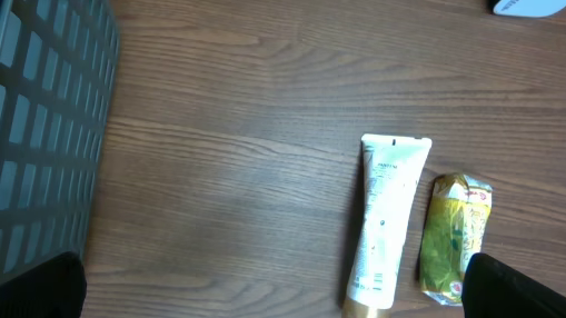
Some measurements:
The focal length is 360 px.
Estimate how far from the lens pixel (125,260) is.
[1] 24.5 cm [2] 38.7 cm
2

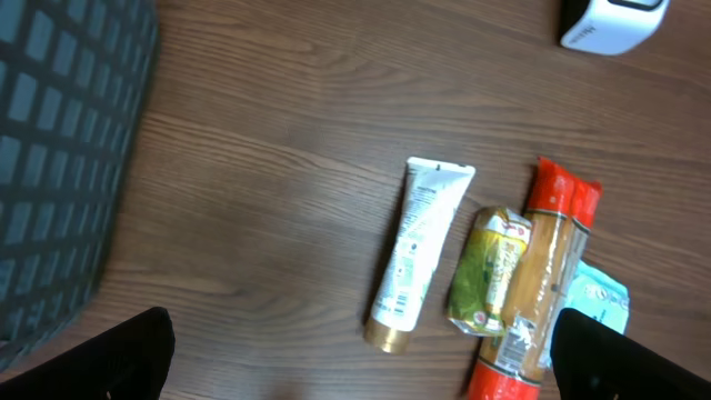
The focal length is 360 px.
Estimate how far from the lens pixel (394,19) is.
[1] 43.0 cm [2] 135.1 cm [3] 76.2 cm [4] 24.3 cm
1

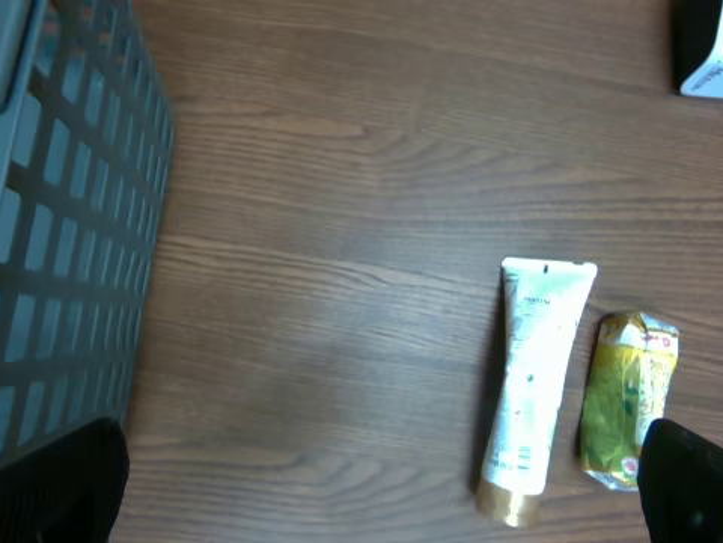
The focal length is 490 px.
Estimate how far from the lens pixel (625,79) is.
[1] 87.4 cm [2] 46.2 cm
2

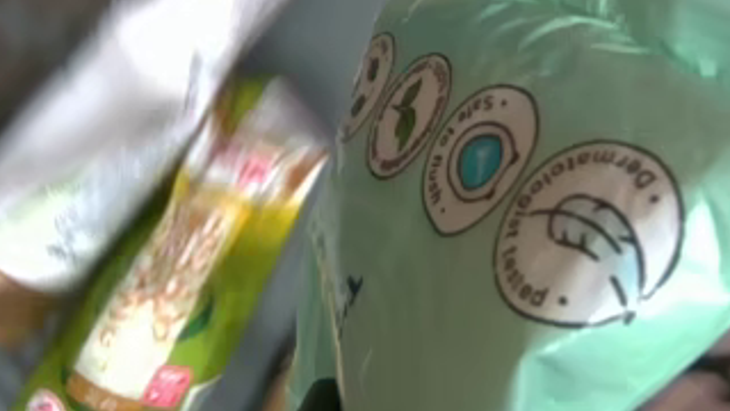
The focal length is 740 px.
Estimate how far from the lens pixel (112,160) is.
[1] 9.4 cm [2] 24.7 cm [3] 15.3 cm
2

